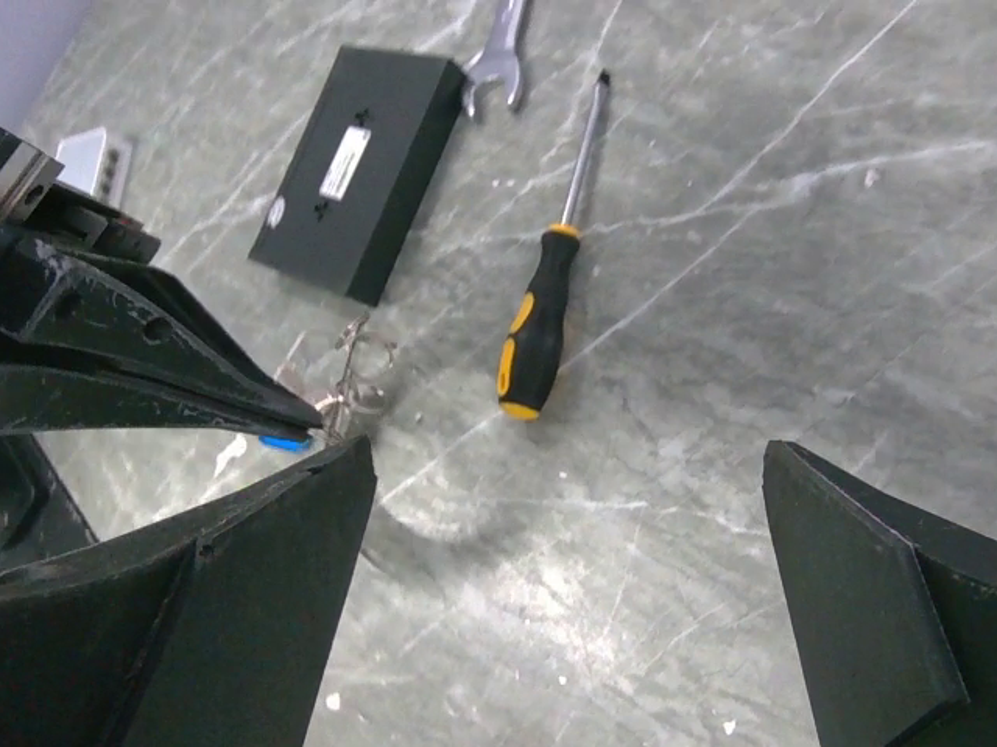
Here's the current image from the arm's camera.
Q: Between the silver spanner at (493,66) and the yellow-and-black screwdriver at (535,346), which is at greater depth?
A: the silver spanner
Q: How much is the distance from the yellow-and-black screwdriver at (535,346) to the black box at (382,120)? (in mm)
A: ~196 mm
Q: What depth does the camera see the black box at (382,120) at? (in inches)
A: ~16.4 in
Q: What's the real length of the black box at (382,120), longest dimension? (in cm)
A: ~15.5 cm
